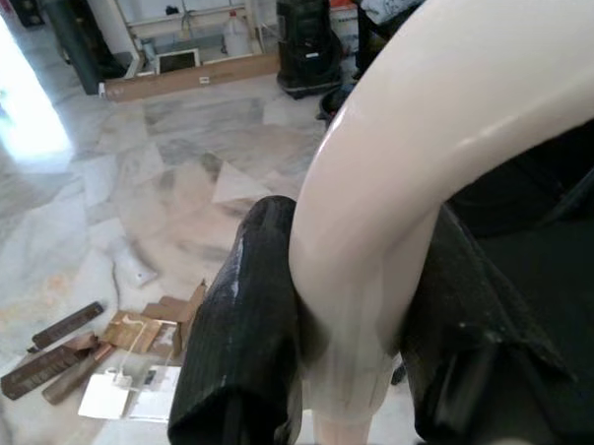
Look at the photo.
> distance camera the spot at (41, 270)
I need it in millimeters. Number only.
1200
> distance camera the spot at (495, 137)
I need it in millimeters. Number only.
74
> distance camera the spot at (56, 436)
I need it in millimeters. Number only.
828
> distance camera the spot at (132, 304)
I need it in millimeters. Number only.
1059
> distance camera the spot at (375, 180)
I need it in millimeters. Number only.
88
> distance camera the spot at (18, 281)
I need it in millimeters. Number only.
1180
